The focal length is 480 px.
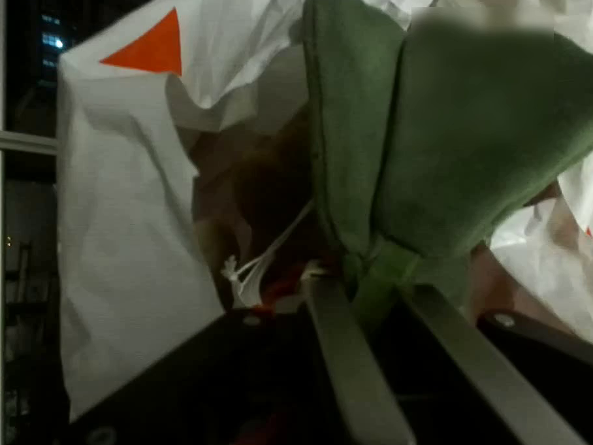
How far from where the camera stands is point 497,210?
13.1cm

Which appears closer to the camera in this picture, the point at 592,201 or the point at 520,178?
the point at 520,178

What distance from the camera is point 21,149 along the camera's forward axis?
141.2 cm

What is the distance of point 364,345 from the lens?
10.4 centimetres

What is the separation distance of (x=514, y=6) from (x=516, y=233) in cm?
9.7

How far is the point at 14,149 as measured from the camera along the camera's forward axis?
1.400 meters

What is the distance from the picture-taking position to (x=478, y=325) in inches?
5.19

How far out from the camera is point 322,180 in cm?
13.3

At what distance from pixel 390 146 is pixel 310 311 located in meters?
0.052

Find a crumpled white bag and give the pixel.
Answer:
(118, 206)

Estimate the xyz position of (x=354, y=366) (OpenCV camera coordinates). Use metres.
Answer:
(0.011, 0.028, 0.095)

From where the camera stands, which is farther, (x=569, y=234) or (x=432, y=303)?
(x=569, y=234)

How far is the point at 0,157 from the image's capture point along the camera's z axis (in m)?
1.424

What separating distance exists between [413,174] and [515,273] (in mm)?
92

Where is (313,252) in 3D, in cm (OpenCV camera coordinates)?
(0.6, 1.1, 17.4)

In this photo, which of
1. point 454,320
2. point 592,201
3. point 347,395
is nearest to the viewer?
point 347,395

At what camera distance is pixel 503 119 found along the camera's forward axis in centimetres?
13.3

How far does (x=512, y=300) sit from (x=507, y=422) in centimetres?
13.5
